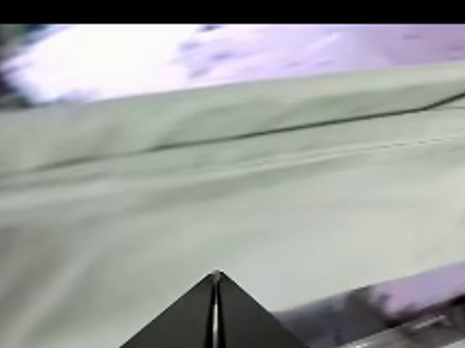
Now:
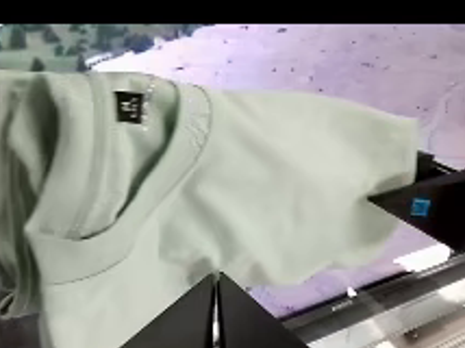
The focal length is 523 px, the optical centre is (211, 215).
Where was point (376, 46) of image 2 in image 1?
out of view
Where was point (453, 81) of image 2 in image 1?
out of view
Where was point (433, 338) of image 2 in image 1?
out of view
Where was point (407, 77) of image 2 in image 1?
out of view
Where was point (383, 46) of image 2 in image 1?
out of view
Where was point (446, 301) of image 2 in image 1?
out of view
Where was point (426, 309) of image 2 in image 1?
out of view
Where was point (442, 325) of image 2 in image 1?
out of view
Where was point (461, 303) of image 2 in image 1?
out of view
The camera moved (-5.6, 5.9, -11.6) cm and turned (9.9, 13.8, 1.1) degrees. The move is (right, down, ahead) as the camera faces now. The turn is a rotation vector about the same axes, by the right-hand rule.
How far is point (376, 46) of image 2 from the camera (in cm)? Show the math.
Same point in image 1: out of view, so can't triangulate
Estimated depth ≈ 43.2 cm
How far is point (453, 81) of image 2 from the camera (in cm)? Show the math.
Same point in image 1: out of view, so can't triangulate
Estimated depth ≈ 49.6 cm
